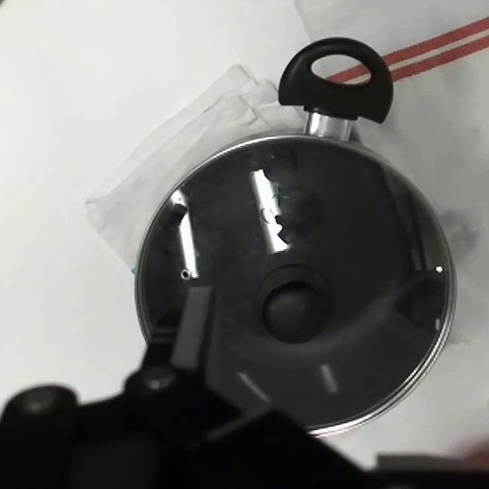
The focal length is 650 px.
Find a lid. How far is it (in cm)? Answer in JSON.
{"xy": [293, 226], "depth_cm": 50.9}
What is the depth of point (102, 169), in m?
0.61
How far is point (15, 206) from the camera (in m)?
0.62
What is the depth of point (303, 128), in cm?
58.9
